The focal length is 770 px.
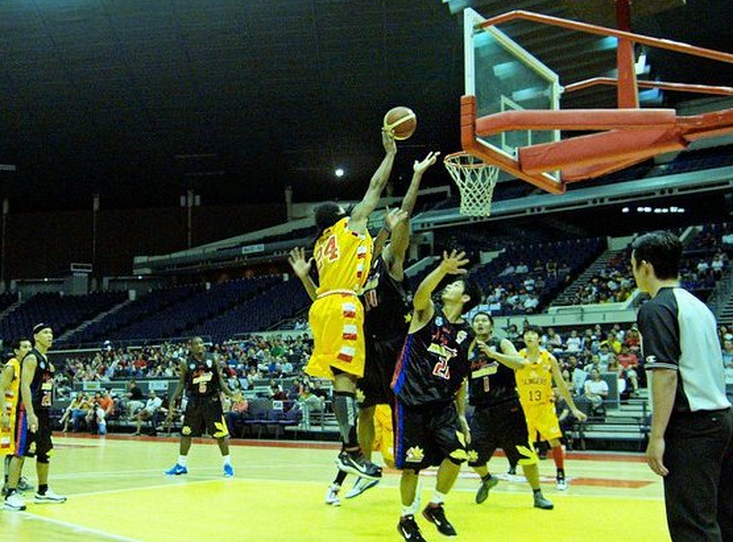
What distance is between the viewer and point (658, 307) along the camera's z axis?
9.88 feet

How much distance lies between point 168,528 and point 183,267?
30.0m

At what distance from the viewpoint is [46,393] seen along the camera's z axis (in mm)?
7229

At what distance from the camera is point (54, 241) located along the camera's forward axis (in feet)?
119

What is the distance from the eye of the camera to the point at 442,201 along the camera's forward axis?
30.2 metres

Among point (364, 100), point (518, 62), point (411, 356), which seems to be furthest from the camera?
point (364, 100)

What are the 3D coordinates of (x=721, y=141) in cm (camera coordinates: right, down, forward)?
(1189, -432, 2597)

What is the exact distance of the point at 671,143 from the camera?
5546 mm

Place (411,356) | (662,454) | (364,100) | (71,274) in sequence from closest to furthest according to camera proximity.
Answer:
(662,454)
(411,356)
(364,100)
(71,274)

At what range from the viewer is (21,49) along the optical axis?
67.9 ft

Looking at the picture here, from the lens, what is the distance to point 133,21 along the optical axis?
19515 millimetres

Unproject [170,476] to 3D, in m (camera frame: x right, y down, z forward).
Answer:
(-2.40, 2.52, 9.43)

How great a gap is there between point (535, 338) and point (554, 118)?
270 cm

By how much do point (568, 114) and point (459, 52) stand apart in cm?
1527

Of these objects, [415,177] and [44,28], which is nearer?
[415,177]

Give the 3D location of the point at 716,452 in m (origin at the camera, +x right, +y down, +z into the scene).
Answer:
(1.31, 0.68, 2.89)

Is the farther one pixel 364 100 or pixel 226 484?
pixel 364 100

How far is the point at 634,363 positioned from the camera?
596 inches

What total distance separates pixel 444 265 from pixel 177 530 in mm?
2749

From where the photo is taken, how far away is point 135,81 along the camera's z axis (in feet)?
72.7

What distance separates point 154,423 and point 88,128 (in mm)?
11242

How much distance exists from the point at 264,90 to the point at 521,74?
16.3 metres

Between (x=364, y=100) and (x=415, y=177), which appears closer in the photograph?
(x=415, y=177)
